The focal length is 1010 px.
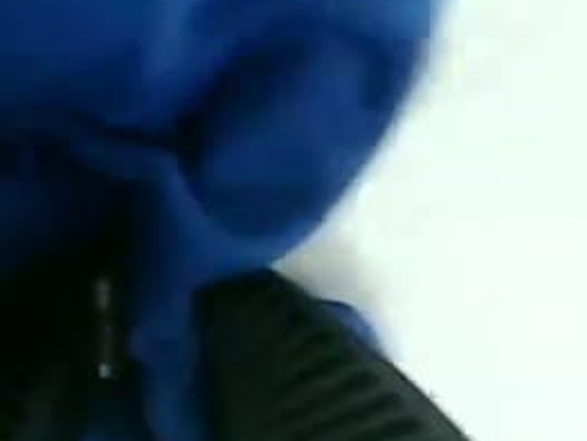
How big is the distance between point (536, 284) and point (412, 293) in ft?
0.056

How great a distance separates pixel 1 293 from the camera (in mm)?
115

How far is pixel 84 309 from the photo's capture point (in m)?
0.117

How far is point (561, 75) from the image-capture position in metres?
0.133

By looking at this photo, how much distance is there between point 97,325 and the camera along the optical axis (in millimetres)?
122

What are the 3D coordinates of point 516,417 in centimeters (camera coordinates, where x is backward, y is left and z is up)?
(-15.5, -3.2, -2.8)

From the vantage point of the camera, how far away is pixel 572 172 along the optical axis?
0.139m

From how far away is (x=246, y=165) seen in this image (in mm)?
122

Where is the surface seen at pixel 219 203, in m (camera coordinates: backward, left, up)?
(-0.124, 0.009, 0.002)

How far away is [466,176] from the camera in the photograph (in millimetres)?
138

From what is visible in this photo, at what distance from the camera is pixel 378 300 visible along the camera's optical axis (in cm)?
14.6

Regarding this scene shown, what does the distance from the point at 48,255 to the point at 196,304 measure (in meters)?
0.019

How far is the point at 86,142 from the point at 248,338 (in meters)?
0.030

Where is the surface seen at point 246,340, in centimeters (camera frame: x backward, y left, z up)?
(-11.3, 0.5, -1.3)

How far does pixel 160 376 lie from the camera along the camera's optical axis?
129mm

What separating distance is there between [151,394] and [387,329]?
0.036 metres
